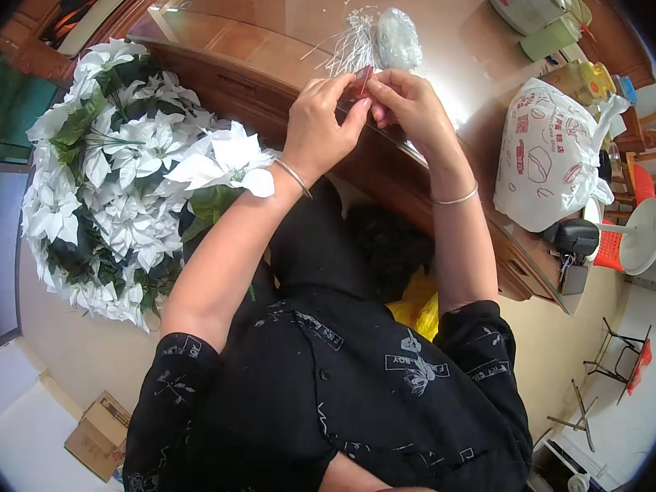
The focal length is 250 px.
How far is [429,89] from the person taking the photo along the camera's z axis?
223 mm

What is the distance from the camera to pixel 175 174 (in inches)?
9.99

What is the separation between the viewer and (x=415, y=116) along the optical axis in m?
0.222

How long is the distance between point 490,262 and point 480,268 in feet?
0.059

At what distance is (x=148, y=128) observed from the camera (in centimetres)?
35.7

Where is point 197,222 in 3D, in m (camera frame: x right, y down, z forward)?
(-0.195, -0.037, 0.343)

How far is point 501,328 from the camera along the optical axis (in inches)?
9.44

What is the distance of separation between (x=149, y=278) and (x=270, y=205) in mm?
570

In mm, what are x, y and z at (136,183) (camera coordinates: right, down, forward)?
(-419, -141, 424)

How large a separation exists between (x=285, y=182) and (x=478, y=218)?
220 mm

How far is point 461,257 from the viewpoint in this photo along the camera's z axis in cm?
27.5

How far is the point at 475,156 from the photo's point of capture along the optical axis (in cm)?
32.6

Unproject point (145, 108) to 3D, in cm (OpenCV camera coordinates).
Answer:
(-38.5, -29.8, 37.0)

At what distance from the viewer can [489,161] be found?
1.067 ft

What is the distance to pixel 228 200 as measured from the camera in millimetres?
269

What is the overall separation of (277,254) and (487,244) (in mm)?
302
